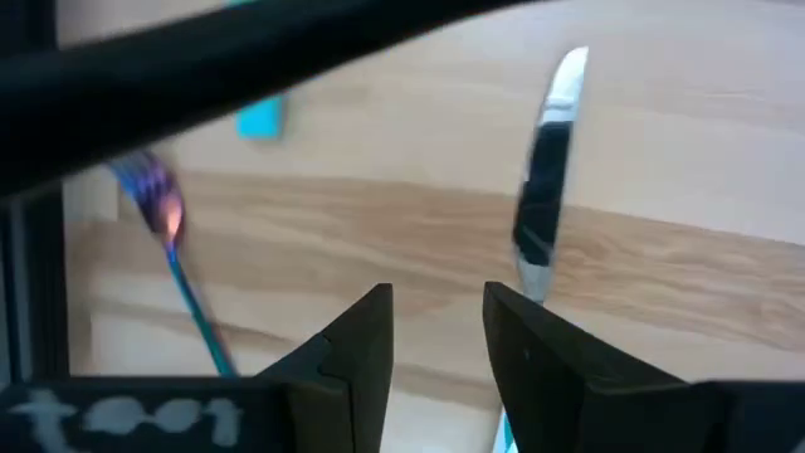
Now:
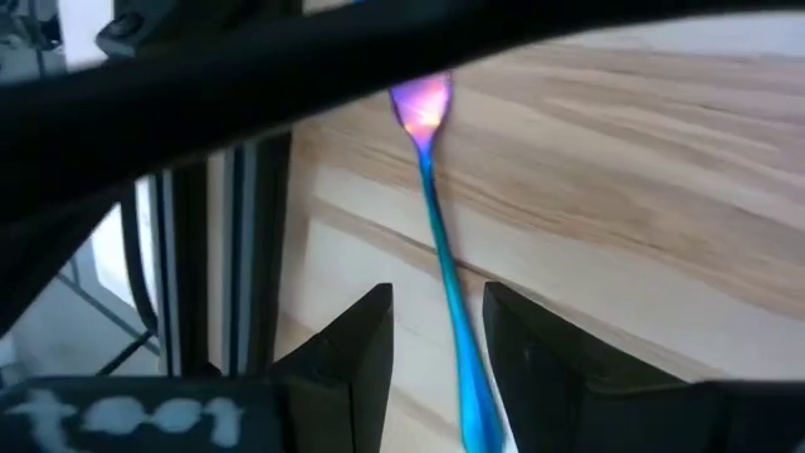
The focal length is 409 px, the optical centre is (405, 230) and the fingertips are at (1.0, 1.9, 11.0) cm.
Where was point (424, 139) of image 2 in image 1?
[170, 241]
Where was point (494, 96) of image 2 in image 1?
[214, 208]
